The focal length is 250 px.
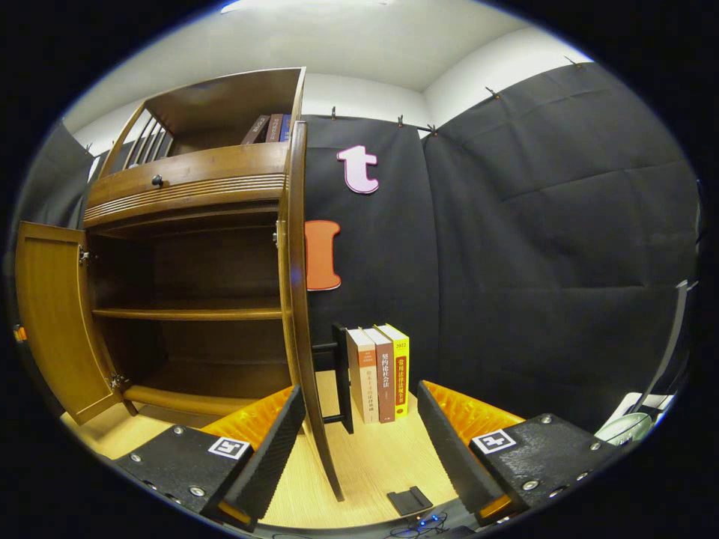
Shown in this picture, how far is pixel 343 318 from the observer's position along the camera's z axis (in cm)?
102.2

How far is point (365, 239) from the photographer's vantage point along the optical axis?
1.048 meters

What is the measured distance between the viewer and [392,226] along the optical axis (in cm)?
107.3

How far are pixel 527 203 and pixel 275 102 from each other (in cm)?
98.2

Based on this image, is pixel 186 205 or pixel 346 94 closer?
pixel 186 205

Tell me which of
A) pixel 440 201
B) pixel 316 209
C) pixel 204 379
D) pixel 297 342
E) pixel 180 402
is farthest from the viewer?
pixel 440 201

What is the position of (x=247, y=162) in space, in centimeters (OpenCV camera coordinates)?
(-22.4, -24.6, 39.9)

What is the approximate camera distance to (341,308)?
3.349 ft

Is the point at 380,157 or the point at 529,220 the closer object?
the point at 529,220

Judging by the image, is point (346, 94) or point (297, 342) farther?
point (346, 94)

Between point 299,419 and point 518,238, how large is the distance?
89.7 centimetres

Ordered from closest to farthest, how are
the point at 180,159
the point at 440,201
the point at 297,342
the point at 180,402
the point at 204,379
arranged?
the point at 297,342
the point at 180,159
the point at 180,402
the point at 204,379
the point at 440,201

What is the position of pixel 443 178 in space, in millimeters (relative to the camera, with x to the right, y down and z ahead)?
(423, -523, 1077)

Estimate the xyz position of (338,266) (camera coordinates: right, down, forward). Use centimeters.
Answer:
(-9.1, -1.6, 102.0)

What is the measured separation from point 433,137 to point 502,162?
549mm

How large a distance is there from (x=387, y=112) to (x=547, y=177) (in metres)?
1.218

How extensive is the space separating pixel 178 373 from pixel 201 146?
101.1 cm

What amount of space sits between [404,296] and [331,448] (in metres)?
0.788

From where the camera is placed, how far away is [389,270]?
1064mm

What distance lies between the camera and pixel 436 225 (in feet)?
3.697

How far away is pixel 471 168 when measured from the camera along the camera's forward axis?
905 millimetres

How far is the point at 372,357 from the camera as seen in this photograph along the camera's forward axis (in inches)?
20.62

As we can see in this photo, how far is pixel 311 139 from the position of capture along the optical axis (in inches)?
38.98
